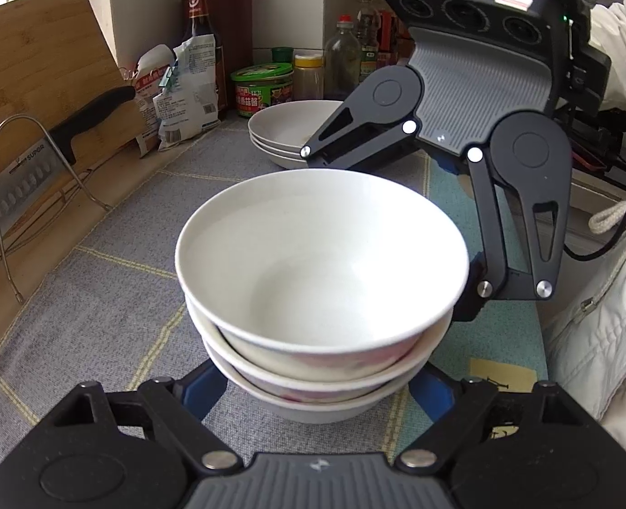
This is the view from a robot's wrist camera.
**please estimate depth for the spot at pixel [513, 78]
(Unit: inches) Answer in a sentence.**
In camera coordinates, the spot at pixel [513, 78] has a depth of 4.8 in.

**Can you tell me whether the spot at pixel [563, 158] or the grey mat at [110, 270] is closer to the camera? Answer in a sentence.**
Of the spot at pixel [563, 158] and the grey mat at [110, 270], nearest the camera position is the spot at pixel [563, 158].

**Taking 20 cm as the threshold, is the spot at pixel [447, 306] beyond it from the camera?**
Nope

